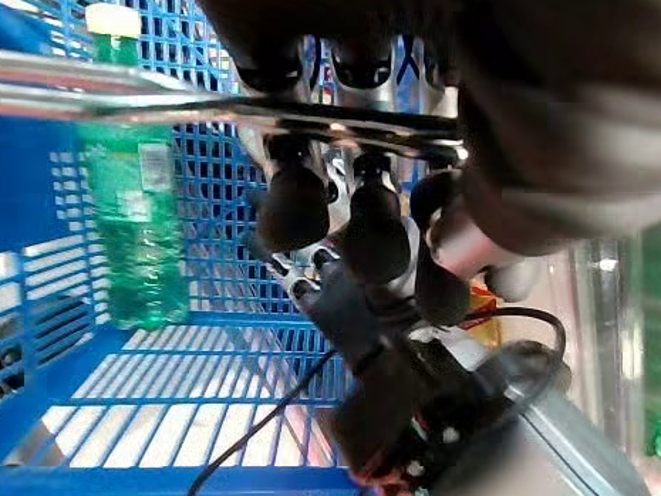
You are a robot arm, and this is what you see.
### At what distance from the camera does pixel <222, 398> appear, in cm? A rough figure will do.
32 centimeters

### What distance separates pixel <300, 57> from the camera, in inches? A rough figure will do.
4 inches

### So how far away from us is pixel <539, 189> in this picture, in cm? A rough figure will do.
7 centimeters

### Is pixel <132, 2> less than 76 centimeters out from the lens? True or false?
true

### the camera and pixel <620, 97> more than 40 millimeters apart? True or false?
true

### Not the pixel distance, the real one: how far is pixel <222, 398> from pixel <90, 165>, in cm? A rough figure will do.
19 centimeters

